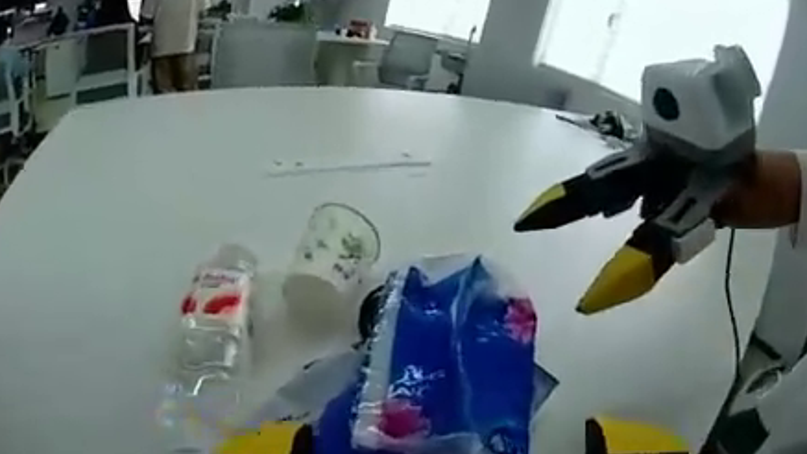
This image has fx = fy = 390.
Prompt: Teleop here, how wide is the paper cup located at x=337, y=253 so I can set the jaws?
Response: 2.3in

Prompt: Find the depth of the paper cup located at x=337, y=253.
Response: 11.3in

